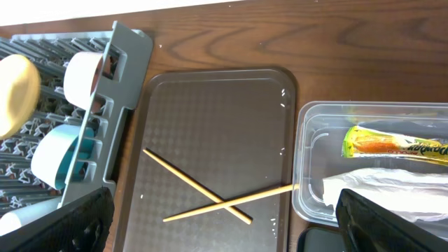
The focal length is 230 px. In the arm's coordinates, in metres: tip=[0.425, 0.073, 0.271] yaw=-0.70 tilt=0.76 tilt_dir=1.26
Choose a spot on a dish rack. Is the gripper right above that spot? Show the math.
Dish rack: at (123, 43)
Where the gripper would land: (283, 192)
Error right in the image ~ -0.270 m
Error up in the image ~ 0.268 m
Image right, in the arm's axes = (cos(yaw), sin(yaw)) = (cos(-0.70), sin(-0.70)) = (0.765, -0.644)
Image up, in the arm's axes = (-sin(yaw), cos(yaw)) = (0.644, 0.765)
Move = error right * image right + error up * image up = -0.270 * (0.765, -0.644) + 0.268 * (0.644, 0.765) = (-0.034, 0.379) m
Goal = tip + move = (0.425, 0.073) + (-0.034, 0.379) = (0.391, 0.452) m
Length of the move = sqrt((-0.034)**2 + 0.379**2) = 0.381 m
Lined up (within 0.02 m)? 0.381 >= 0.02, so no
